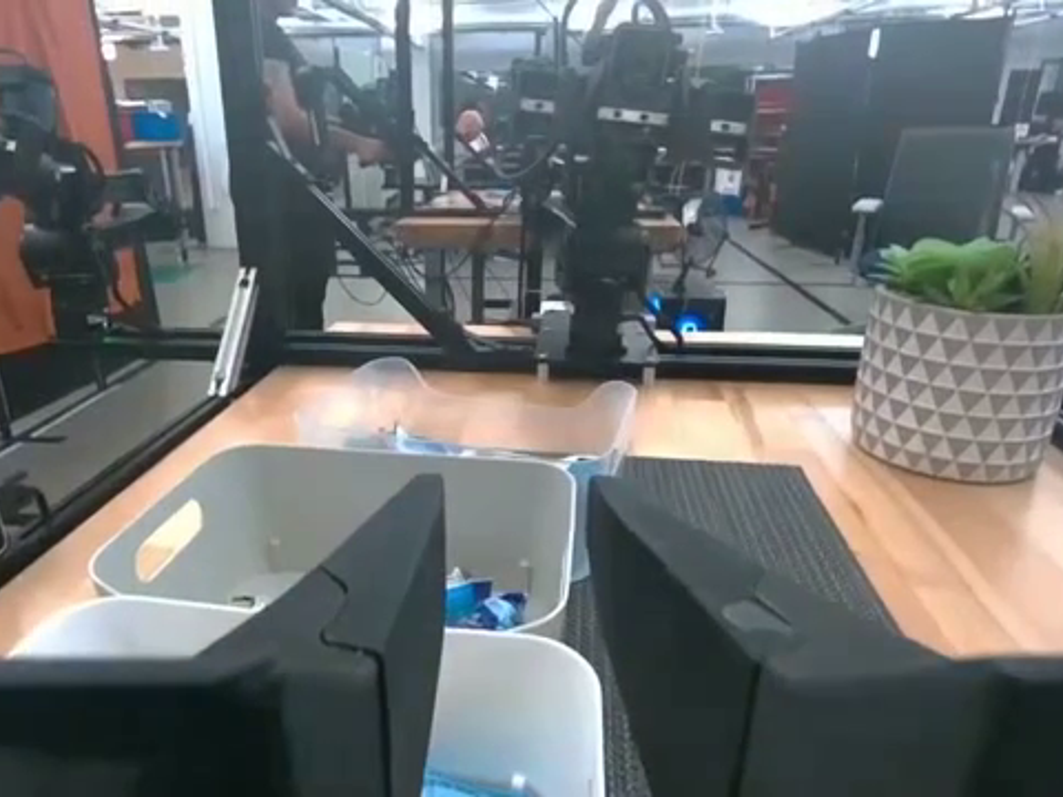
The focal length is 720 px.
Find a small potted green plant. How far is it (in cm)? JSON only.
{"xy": [977, 319], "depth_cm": 46.8}
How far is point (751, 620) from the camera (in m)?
0.063
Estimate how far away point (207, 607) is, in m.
0.260
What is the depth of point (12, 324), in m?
2.714
